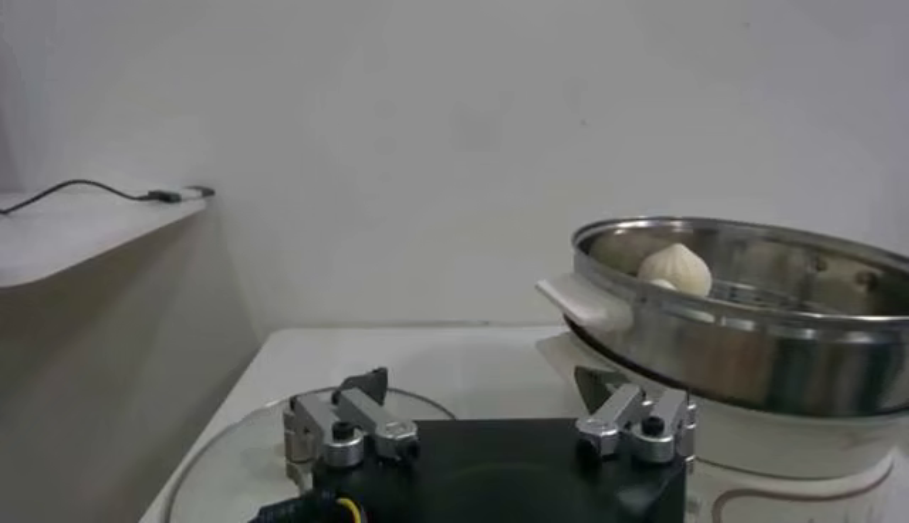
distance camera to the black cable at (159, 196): 610 millimetres
